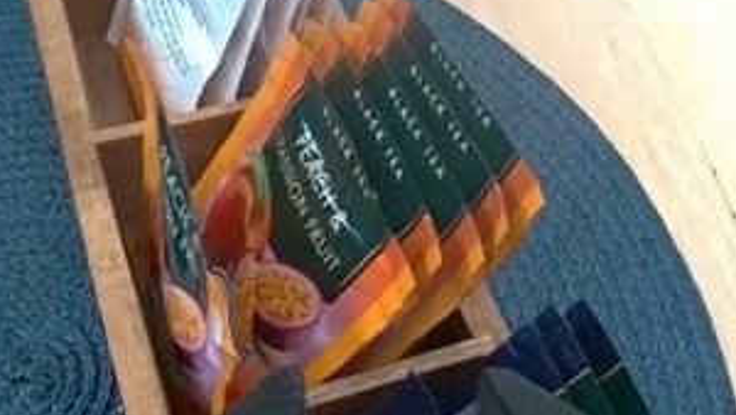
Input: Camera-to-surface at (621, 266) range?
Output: About 23cm
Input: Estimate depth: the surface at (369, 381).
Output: About 15cm
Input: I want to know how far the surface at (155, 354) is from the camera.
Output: About 16cm
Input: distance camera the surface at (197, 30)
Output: About 19cm
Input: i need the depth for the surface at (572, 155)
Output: About 26cm
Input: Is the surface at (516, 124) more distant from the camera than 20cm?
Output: Yes
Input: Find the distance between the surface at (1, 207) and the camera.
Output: About 23cm
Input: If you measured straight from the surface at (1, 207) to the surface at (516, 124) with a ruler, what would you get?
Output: About 16cm
